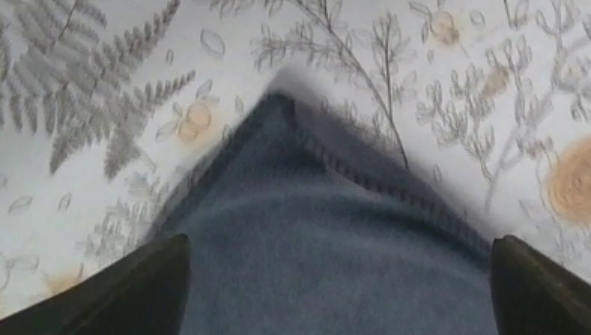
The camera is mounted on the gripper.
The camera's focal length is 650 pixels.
Camera-to-spot at pixel <27, 218> range? 0.240 meters
Looking at this photo, what's the depth of the spot at pixel <74, 232>? 0.244 meters
Checking: how far is the spot at pixel <253, 323> from my camera right now? 0.268 meters
What distance is the spot at pixel <290, 331> from the camera at? 0.272 meters
Where along the depth axis is the spot at pixel <218, 137>, counting from the camera? 0.237 meters
Less than 0.2 meters from the camera: is that where the spot at pixel <451, 248> is? Nope
What depth would a depth sensor at the camera report for the spot at pixel <516, 72>? 0.242 meters
